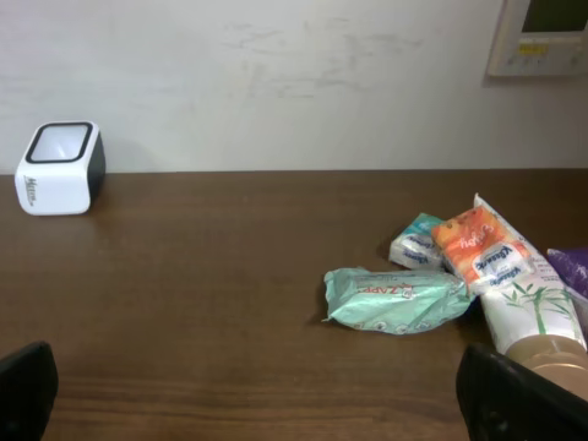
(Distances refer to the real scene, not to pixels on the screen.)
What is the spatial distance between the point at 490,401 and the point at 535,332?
0.238 m

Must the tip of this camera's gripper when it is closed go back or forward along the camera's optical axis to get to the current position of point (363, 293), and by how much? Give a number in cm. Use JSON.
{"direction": "forward", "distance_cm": 23.2}

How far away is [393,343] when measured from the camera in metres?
0.332

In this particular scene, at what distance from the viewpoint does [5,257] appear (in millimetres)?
401

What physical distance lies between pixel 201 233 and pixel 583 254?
364 millimetres

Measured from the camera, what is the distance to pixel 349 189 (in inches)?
22.98

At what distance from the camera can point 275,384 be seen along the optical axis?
0.289 metres

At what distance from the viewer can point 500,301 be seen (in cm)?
32.4

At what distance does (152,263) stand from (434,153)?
18.63 inches

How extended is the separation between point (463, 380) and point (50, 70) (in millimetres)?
625

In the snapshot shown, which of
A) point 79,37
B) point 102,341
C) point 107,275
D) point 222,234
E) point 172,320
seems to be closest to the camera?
point 102,341

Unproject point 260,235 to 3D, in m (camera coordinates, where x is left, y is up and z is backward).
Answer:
(0.040, -0.018, -0.465)

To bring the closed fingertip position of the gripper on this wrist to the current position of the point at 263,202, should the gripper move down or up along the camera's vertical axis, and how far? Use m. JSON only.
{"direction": "up", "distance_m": 0.058}

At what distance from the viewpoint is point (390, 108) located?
0.612 meters

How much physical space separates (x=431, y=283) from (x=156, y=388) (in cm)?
22.7

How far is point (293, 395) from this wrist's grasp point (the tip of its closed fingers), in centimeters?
20.8

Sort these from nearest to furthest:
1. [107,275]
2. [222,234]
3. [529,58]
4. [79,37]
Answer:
[107,275], [222,234], [79,37], [529,58]

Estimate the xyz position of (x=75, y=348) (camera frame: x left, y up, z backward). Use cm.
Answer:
(17.7, -10.4, -30.3)

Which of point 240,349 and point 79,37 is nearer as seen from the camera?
point 240,349

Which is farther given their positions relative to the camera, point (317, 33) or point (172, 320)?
point (317, 33)

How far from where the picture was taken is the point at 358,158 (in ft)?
2.123

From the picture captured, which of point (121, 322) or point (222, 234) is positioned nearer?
point (121, 322)

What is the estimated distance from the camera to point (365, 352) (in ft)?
1.058

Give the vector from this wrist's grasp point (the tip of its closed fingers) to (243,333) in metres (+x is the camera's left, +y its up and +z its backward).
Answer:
(0.032, -0.060, -0.236)

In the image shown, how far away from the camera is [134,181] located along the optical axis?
0.581 meters

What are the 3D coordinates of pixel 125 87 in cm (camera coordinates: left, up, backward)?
(24.3, 19.2, -54.8)

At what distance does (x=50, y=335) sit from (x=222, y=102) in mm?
389
